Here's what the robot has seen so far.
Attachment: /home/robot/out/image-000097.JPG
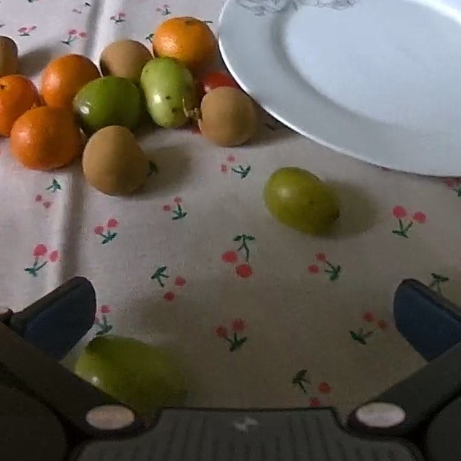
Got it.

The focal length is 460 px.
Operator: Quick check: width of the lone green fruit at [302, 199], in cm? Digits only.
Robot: 3.2
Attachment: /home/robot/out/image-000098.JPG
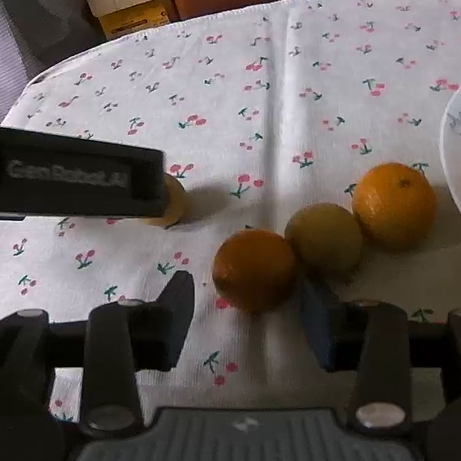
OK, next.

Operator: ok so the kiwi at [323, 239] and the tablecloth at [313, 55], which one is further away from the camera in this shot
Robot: tablecloth
